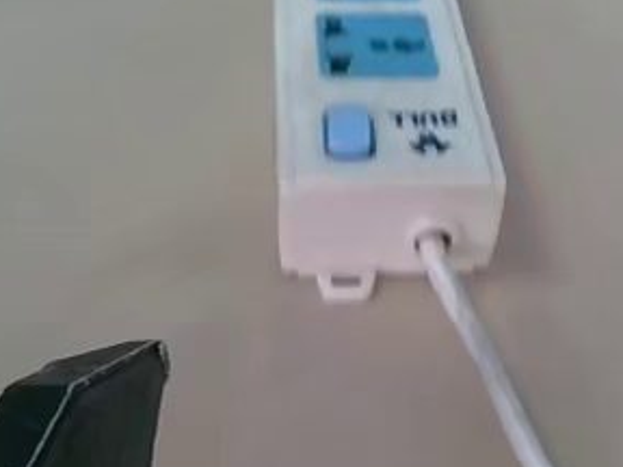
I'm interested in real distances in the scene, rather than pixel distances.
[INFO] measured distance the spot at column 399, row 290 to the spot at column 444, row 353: 2.5 centimeters
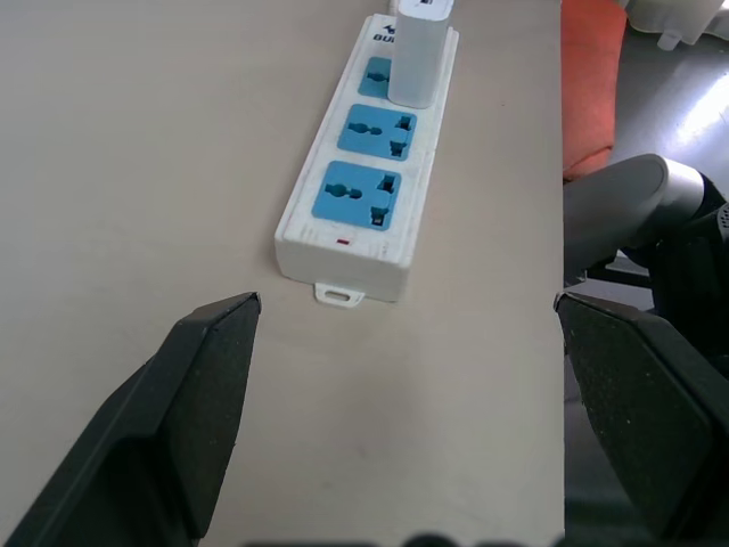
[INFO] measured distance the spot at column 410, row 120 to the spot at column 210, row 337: 17.0 centimeters
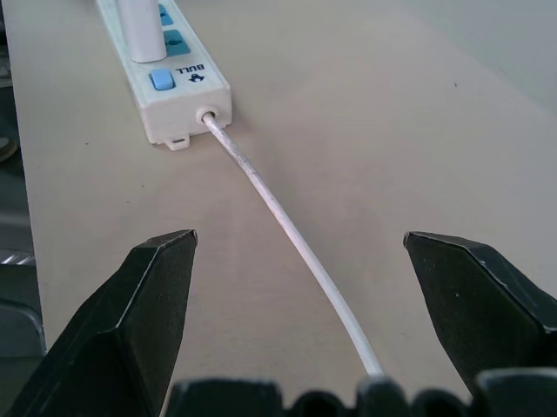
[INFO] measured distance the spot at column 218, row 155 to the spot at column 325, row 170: 7.3 centimeters
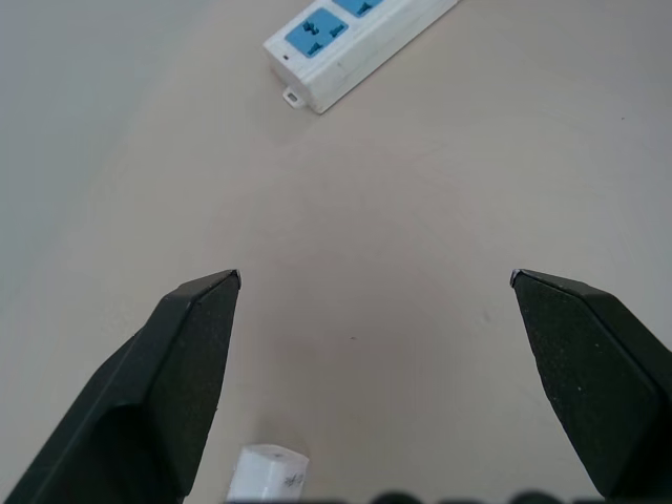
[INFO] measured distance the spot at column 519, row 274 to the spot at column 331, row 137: 19.3 centimeters
